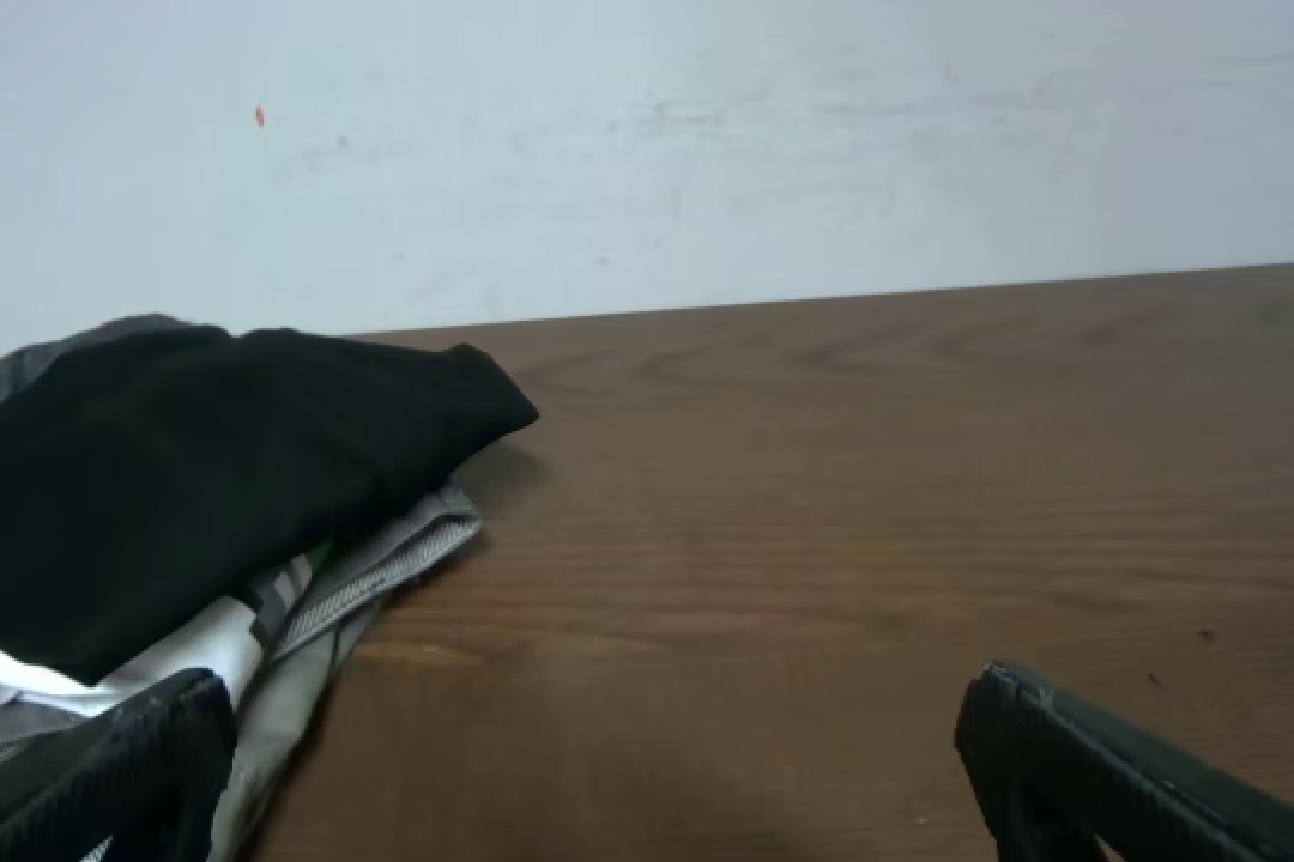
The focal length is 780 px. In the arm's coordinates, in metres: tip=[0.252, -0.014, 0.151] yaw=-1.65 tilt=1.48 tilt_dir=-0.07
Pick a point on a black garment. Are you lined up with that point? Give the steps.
Black garment: pixel (197, 451)
Going straight down, the gripper lands: below the picture
Error right in the picture ≈ -0.154 m
Error up in the picture ≈ 0.178 m
Picture right, in the arm's axes = (cos(yaw), sin(yaw)) = (cos(-1.65), sin(-1.65)) = (-0.079, -0.997)
Picture up, in the arm's axes = (-sin(yaw), cos(yaw)) = (0.997, -0.079)
Move = error right × picture right + error up × picture up = -0.154 × (-0.079, -0.997) + 0.178 × (0.997, -0.079) = (0.190, 0.139) m
Goal = tip + move = (0.252, -0.014) + (0.190, 0.139) = (0.442, 0.125) m
Length of the move = √(0.190² + 0.139²) = 0.235 m
Lined up (within 0.02 m)? 0.235 ≥ 0.02, so no
